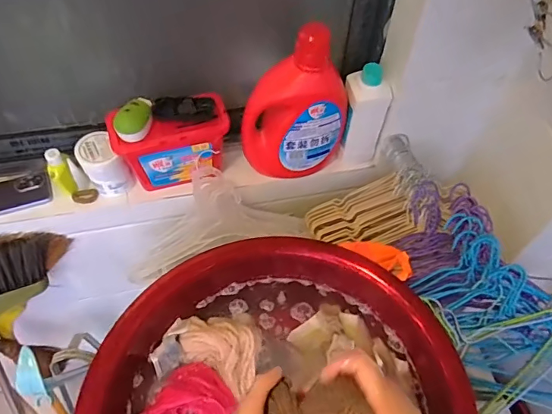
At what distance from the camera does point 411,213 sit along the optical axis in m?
0.909

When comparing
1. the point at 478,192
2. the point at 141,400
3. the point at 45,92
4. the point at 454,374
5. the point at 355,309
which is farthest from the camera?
the point at 478,192

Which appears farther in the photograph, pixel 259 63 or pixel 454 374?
pixel 259 63

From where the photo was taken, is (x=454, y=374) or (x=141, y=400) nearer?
(x=454, y=374)

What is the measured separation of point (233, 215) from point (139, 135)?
23.3cm

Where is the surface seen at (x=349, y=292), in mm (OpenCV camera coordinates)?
(136, 158, 791)

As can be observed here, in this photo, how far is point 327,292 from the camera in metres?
0.806

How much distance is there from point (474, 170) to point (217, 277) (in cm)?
64.3

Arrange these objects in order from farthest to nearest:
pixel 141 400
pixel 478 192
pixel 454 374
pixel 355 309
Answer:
pixel 478 192 > pixel 355 309 > pixel 141 400 > pixel 454 374

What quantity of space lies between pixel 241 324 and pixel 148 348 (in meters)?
0.159

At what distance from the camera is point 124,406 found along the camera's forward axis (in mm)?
685

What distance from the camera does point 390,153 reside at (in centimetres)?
92.9

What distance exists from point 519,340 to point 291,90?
0.644m

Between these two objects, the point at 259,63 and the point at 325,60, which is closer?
the point at 325,60

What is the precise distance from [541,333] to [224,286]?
64.4cm

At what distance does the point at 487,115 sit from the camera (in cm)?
90.3

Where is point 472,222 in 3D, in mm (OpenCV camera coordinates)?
(380, 30, 818)

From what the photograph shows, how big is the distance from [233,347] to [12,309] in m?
0.609

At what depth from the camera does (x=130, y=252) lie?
4.200 feet

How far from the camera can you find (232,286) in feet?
2.667

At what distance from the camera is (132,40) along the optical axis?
0.818 metres

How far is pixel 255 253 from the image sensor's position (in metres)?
0.805

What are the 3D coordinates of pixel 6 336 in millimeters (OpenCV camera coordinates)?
(-670, 324, 1117)
